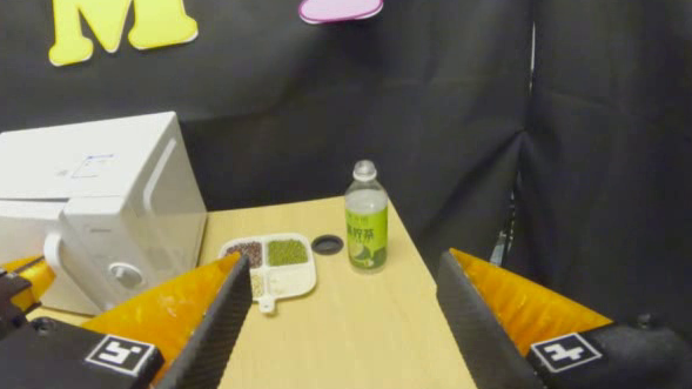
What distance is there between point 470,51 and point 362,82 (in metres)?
0.258

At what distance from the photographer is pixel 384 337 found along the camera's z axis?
1.528 feet

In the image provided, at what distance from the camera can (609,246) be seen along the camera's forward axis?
647 millimetres

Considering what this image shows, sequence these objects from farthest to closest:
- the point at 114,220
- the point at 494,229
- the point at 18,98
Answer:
the point at 494,229, the point at 18,98, the point at 114,220

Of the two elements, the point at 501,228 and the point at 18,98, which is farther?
the point at 501,228

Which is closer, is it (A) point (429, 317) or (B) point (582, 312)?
(B) point (582, 312)

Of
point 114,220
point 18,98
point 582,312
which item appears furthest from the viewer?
point 18,98

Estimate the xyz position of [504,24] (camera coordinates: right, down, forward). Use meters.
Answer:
(0.361, -0.407, 0.695)

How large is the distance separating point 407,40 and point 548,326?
29.53 inches

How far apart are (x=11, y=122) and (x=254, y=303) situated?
27.91 inches

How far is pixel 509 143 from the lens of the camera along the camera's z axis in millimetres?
887

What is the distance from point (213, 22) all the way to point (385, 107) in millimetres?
423

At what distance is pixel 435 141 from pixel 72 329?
33.65 inches

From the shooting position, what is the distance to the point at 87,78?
636 mm

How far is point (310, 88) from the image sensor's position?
74.9 centimetres

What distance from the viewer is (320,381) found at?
413 millimetres

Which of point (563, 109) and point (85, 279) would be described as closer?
point (85, 279)

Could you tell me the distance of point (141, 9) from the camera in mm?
590

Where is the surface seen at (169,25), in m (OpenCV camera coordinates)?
(-0.360, -0.371, 0.622)

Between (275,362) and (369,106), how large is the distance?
1.973ft

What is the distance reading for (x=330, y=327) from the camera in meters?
0.489

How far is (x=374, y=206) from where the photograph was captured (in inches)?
19.54

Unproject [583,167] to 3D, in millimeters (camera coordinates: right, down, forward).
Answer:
(502, -36, 682)
